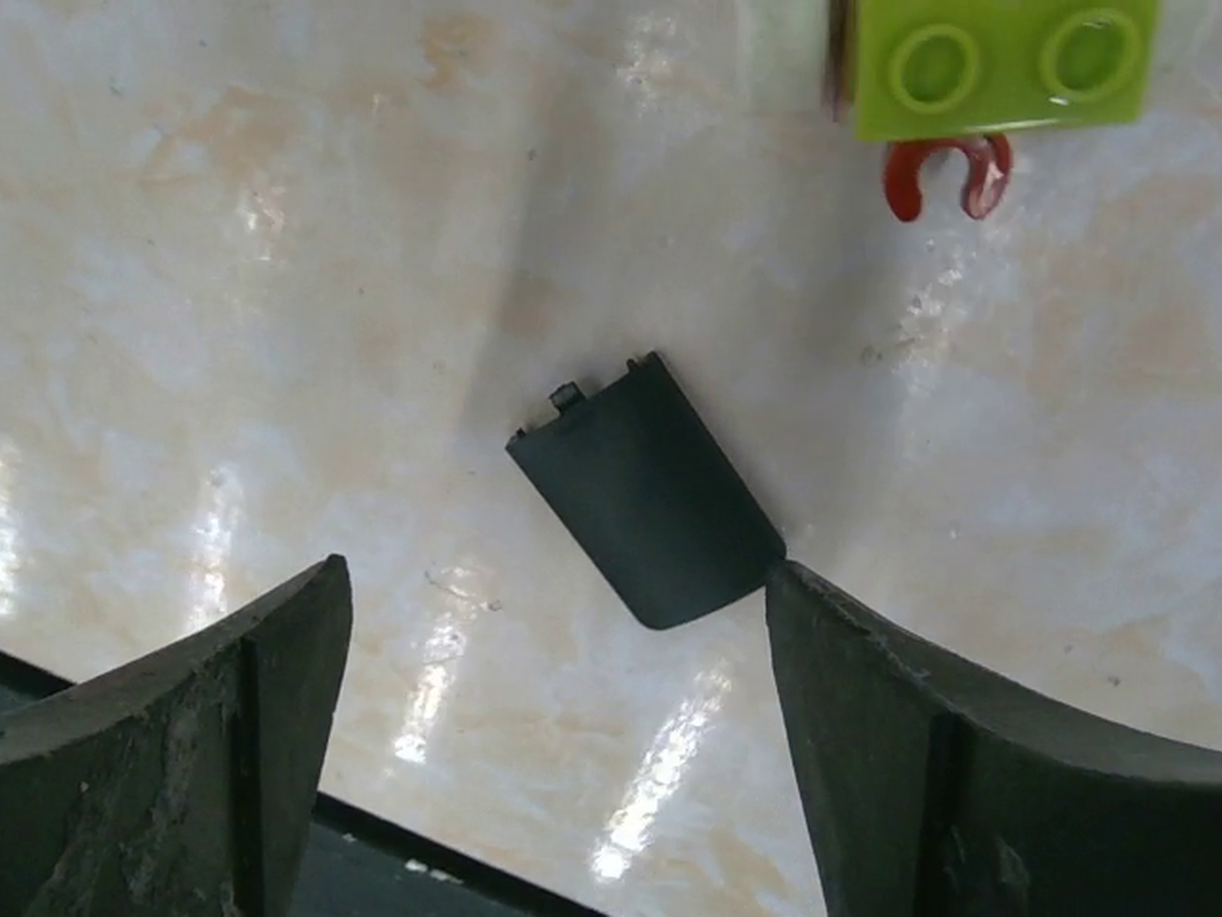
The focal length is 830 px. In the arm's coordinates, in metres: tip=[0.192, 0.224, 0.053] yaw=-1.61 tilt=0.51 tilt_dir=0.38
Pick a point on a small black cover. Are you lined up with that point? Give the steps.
Small black cover: at (627, 467)
Where the gripper would land: (592, 502)
Gap right in the picture: about 0.008 m
Gap up in the picture: about 0.009 m
Picture right, in the arm's axes = (cos(yaw), sin(yaw)) = (cos(-1.61), sin(-1.61)) = (-0.039, -0.999)
Picture up, in the arm's axes = (-sin(yaw), cos(yaw)) = (0.999, -0.039)
Move = gap right * picture right + gap up * picture up = 0.008 * (-0.039, -0.999) + 0.009 * (0.999, -0.039) = (0.009, -0.008) m
New position = tip + move = (0.192, 0.224) + (0.009, -0.008) = (0.201, 0.216) m
Distance to move = sqrt(0.009^2 + (-0.008)^2) = 0.012 m
Lined up (within 0.02 m)? 0.012 < 0.02, so yes
